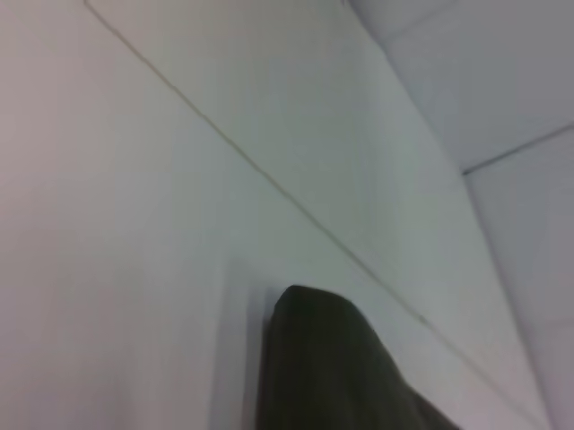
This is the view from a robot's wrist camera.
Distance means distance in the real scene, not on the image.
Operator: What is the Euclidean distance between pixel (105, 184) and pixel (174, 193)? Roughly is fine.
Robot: 4 cm.
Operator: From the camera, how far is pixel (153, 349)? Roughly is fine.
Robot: 21 cm.
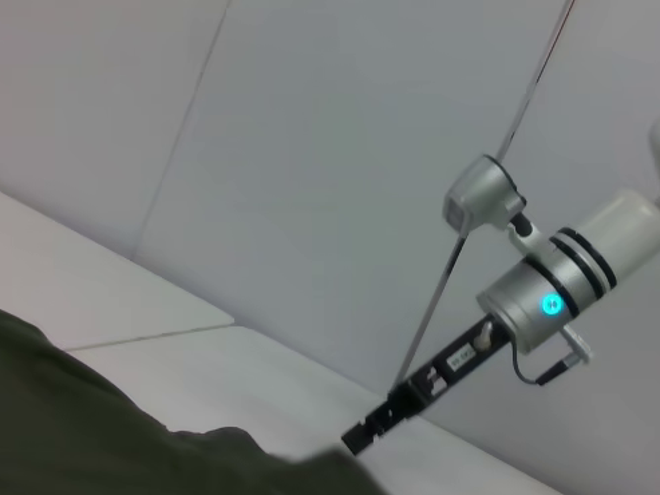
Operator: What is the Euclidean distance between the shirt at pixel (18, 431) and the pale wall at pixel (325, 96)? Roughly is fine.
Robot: 55 cm.
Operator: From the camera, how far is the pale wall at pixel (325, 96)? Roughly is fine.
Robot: 93 cm.
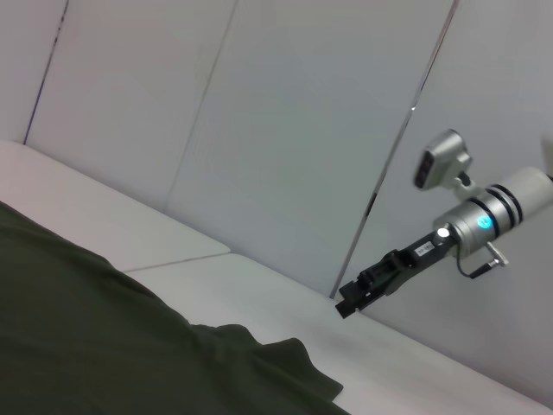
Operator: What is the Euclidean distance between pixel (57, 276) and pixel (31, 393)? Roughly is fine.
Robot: 22 cm.
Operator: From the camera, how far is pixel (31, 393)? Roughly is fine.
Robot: 38 cm.
